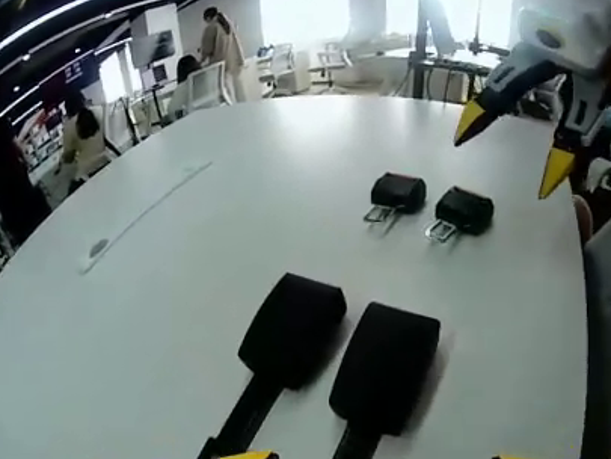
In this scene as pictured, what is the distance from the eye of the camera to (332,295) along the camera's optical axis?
202 millimetres

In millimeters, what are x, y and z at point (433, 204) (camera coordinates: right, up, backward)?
(128, 29, -306)

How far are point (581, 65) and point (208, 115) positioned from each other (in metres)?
0.860

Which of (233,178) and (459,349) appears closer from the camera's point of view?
(459,349)

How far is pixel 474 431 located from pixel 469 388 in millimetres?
28

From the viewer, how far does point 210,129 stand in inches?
27.93

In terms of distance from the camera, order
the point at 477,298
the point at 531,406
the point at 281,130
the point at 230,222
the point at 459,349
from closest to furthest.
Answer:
the point at 531,406, the point at 459,349, the point at 477,298, the point at 230,222, the point at 281,130

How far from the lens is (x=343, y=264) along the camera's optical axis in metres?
0.257

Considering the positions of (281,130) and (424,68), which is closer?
(281,130)

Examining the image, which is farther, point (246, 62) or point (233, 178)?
point (246, 62)

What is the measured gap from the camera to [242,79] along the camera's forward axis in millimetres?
2944

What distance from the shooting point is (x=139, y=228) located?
1.281 ft

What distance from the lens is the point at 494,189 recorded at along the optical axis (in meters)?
0.317

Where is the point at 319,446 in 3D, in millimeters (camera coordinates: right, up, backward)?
(2, -117, -146)

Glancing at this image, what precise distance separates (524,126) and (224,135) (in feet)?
1.976

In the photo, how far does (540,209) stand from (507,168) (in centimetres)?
9.9

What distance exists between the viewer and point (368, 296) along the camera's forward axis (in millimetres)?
225

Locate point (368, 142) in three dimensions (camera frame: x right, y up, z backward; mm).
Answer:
(88, 132, -459)

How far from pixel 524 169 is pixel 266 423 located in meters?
0.417

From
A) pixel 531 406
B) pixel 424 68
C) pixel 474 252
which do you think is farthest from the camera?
pixel 424 68

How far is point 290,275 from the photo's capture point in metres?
0.218

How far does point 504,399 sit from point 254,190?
34.0cm

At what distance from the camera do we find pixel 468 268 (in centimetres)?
22.9
